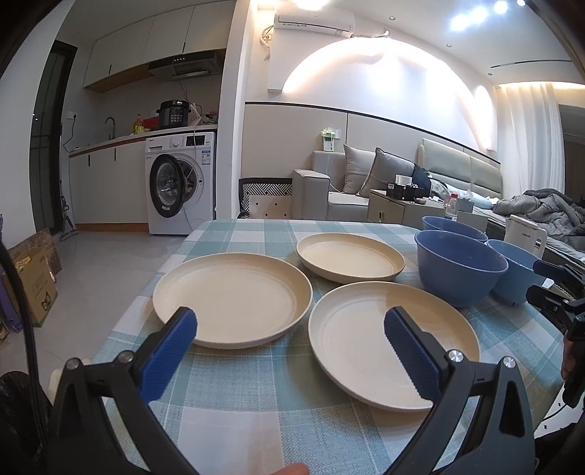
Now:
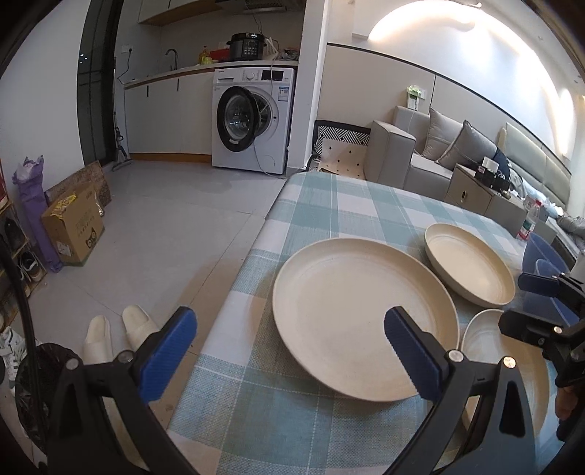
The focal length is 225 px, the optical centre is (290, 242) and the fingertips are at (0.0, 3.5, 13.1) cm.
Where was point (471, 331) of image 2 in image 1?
[330, 299]
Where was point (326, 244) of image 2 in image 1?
[204, 260]
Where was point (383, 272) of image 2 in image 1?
[254, 274]
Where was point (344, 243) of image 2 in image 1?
[221, 257]
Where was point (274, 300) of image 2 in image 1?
[154, 297]
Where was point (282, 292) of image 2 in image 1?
[162, 293]
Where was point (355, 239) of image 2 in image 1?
[230, 254]
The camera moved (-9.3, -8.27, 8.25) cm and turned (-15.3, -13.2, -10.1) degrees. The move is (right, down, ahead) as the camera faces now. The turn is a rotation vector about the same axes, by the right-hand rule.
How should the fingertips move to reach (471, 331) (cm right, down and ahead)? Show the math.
In image 1: (330, 299)
Lens distortion: too large to triangulate
Depth by eye ≈ 16.9 cm
Right of the camera ≈ 19.5 cm
Down from the camera ≈ 9.6 cm
From the fingertips = (right, down, depth) − fingertips = (19.5, 9.6, 16.9) − (0.0, 3.5, 13.1) = (19.5, 6.1, 3.8) cm
Between the fingers? no
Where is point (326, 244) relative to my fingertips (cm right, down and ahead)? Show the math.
In image 1: (204, 260)
Lens distortion: too large to triangulate
Depth by eye ≈ 26.2 cm
Right of the camera = (x − centre x) × depth ÷ focal length = (326 − 290) × 26.2 ÷ 225 = 4.2 cm
Down from the camera = (y − centre y) × depth ÷ focal length = (244 − 242) × 26.2 ÷ 225 = 0.2 cm
From the fingertips = (right, down, depth) − fingertips = (4.2, 0.2, 26.2) − (0.0, 3.5, 13.1) = (4.2, -3.3, 13.1) cm
Between the fingers? no
